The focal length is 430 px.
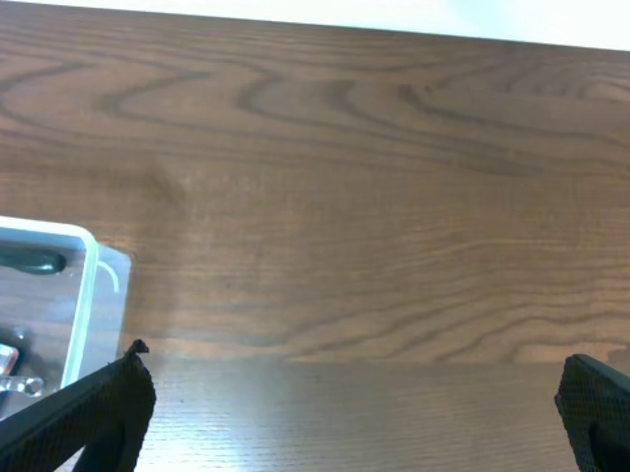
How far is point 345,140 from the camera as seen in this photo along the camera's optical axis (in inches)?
17.29

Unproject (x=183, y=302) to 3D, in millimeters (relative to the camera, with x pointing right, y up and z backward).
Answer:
(-123, -62, -413)

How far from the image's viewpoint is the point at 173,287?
16.34 inches

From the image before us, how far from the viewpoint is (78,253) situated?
0.415m

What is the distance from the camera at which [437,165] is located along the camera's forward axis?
436 millimetres

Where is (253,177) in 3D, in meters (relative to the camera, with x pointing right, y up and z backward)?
(-0.060, 0.058, -0.432)

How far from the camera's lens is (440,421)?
396 millimetres

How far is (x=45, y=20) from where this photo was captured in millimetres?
457

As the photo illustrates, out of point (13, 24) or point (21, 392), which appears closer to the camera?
point (21, 392)

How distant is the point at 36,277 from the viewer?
41.3 cm

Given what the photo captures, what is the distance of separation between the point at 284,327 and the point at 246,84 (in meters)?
0.250

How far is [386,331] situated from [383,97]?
0.795 feet

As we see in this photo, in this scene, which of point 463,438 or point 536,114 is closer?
point 463,438

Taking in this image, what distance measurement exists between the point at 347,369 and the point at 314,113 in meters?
0.259

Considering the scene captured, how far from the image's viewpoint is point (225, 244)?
42.2cm

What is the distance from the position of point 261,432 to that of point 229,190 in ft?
0.755
